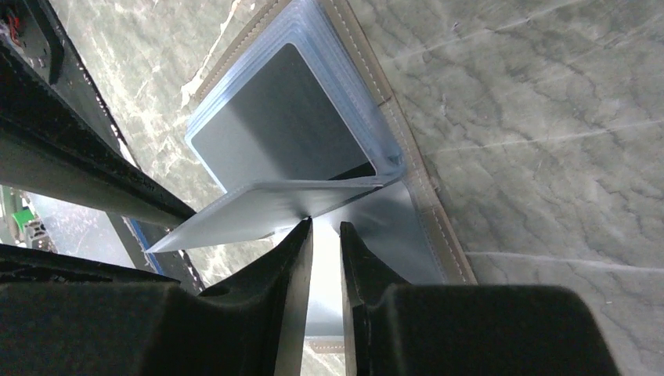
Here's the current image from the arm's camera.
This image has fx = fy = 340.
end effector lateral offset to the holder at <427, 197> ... right: 39 millimetres
